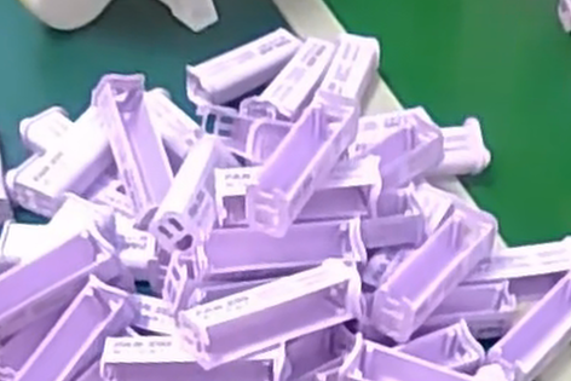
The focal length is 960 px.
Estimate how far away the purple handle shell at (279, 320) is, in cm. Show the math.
Endpoints: (181, 342), (360, 280)
True span ≈ 10.3 cm
Apparent span = √((360 − 181)² + (342 − 280)²) = 189 px
Depth = focal length × true span ÷ apparent span = 960 × 10.3 ÷ 189 = 52.3 cm
